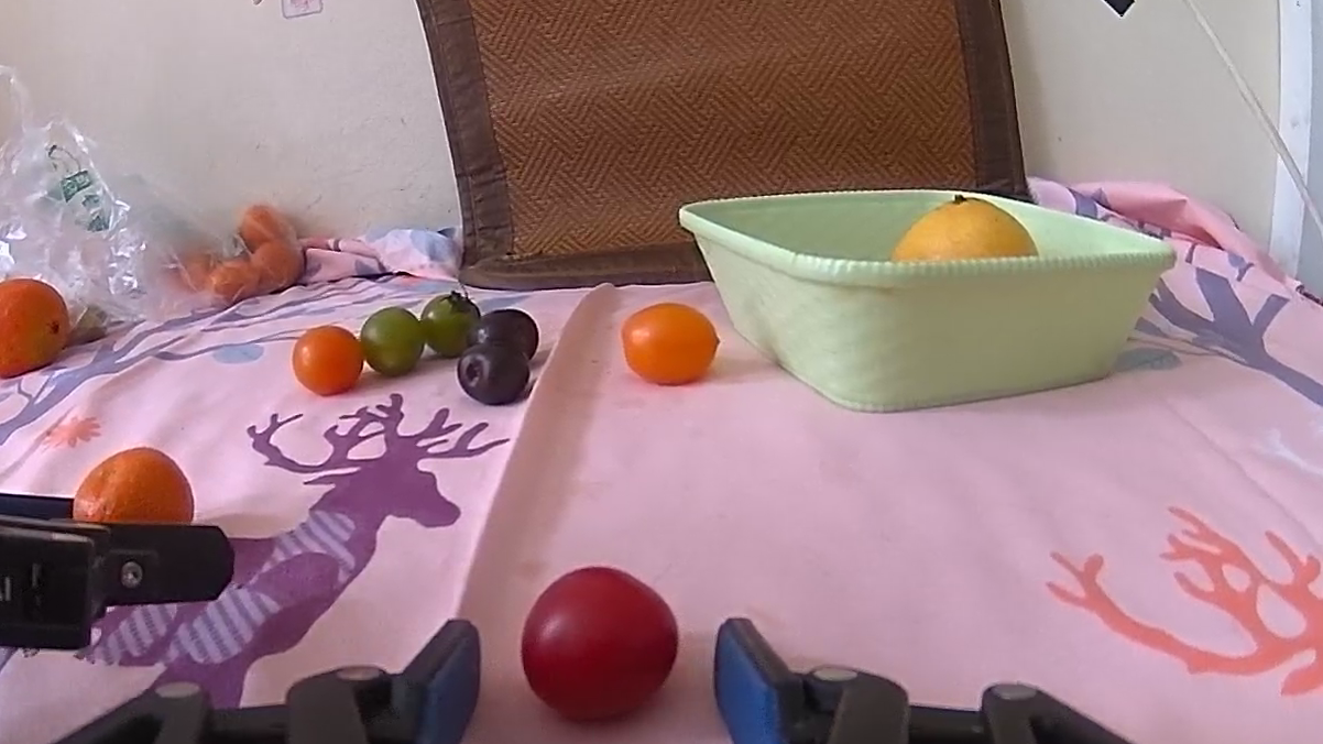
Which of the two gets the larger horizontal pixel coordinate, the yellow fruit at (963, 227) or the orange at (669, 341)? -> the yellow fruit
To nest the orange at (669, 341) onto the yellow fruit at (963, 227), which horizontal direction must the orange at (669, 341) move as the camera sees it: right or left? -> right
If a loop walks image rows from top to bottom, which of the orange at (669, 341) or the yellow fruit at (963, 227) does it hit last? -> the orange
